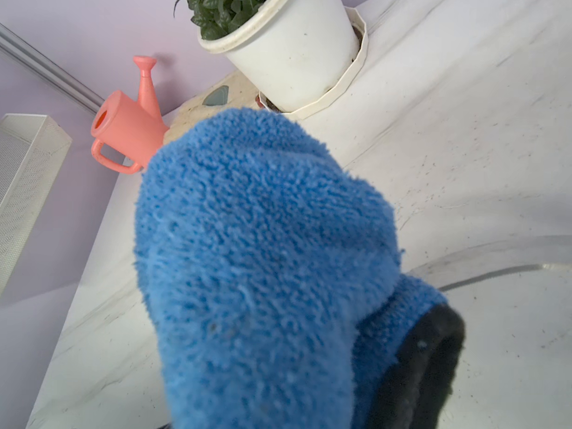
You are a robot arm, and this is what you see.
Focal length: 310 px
In camera coordinates, pixel <250, 174> has a depth of 74 millimetres.
In camera coordinates, pixel <25, 192> has a depth of 492 millimetres.
In camera coordinates, pixel <282, 41> has a depth of 329 millimetres.
In camera coordinates, pixel <477, 288> has a depth of 237 millimetres.
In camera coordinates, pixel <67, 170> has a depth of 677 millimetres.
